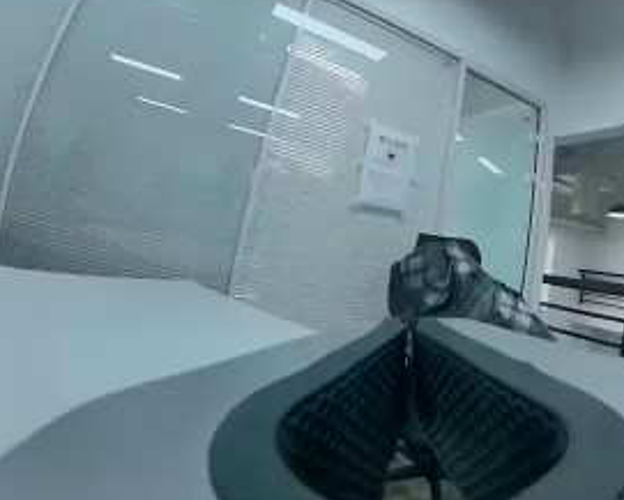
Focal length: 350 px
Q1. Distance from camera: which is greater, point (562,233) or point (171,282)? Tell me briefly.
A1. Looks like point (562,233).

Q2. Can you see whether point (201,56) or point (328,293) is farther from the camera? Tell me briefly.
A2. Farther: point (328,293)

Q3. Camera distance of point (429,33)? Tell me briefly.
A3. Estimated at 1.79 m.

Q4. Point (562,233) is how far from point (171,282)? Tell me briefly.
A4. Approximately 6.28 m.

